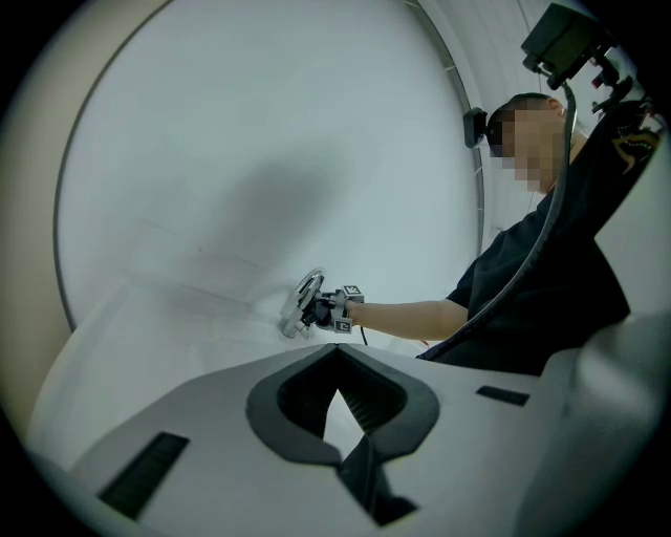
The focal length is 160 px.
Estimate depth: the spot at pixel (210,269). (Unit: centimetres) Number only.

35.1

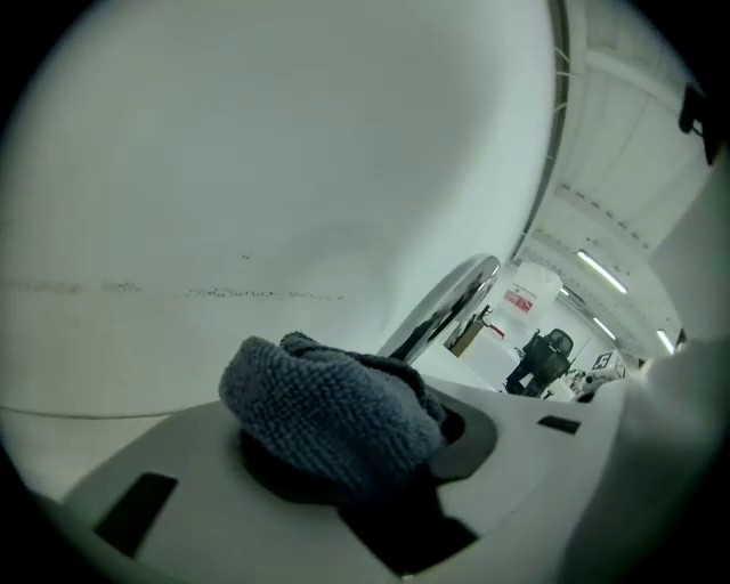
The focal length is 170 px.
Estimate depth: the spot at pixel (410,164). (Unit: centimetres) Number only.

11.5

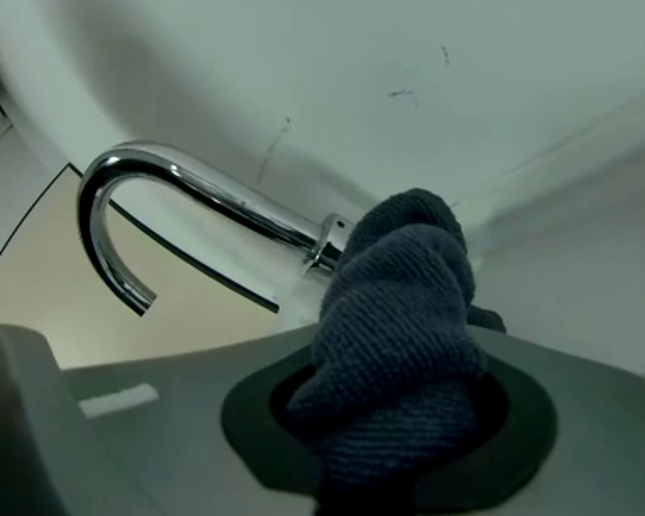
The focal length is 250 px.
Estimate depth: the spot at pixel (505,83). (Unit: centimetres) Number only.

7.3

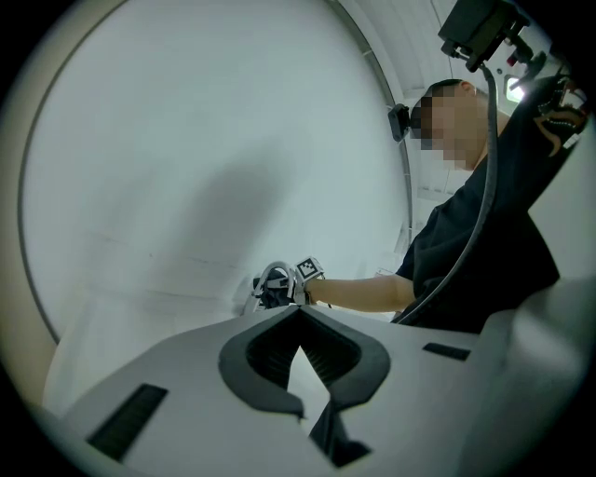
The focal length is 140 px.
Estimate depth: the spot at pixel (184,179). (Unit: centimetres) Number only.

28.4

